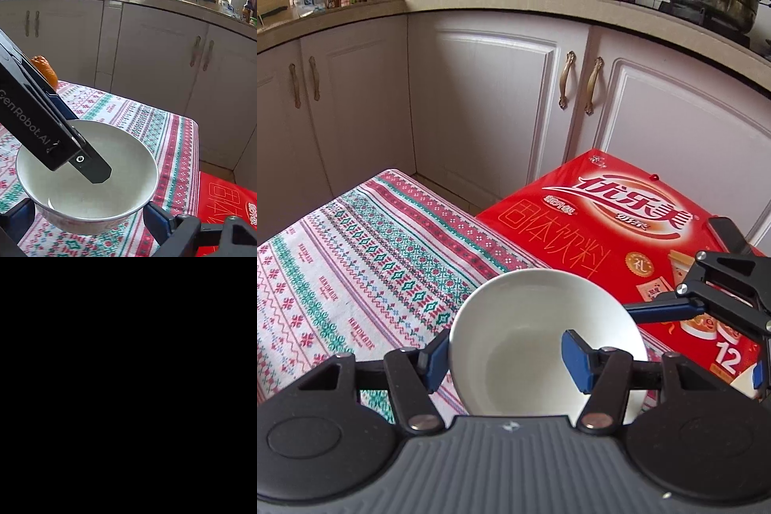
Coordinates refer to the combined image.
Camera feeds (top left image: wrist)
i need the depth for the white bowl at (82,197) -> 0.168 m
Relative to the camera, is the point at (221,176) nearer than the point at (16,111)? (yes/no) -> No
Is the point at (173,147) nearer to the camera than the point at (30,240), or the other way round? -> The point at (30,240)
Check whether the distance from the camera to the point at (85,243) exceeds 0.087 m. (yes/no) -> Yes
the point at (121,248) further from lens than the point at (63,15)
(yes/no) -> No
